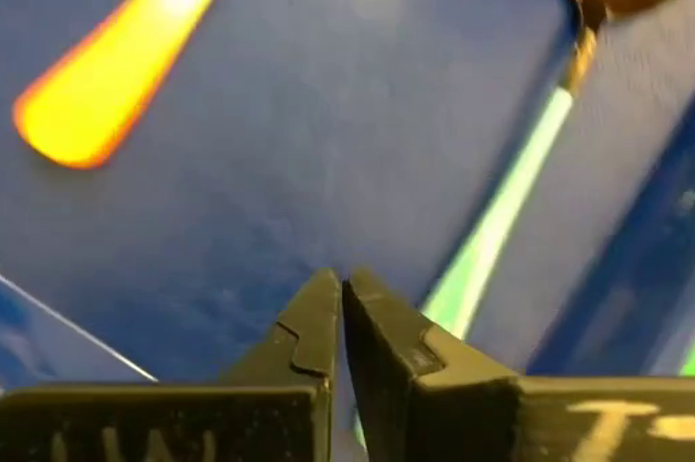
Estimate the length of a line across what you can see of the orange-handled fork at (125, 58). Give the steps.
Real size ≈ 2.2 cm
Edges: (92, 31), (158, 84)
Size in pixels = √((158 − 92)² + (84 − 31)²) = 85 px
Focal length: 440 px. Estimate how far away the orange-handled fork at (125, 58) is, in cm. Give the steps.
Depth = focal length × real size ÷ size in pixels = 440 × 2.2 ÷ 85 = 11.4 cm
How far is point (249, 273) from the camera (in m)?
0.115
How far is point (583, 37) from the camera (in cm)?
12.8
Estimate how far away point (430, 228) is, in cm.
12.0
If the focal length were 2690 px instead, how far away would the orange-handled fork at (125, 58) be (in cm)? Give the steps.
Depth = focal length × real size ÷ size in pixels = 2690 × 2.2 ÷ 85 = 69.6 cm
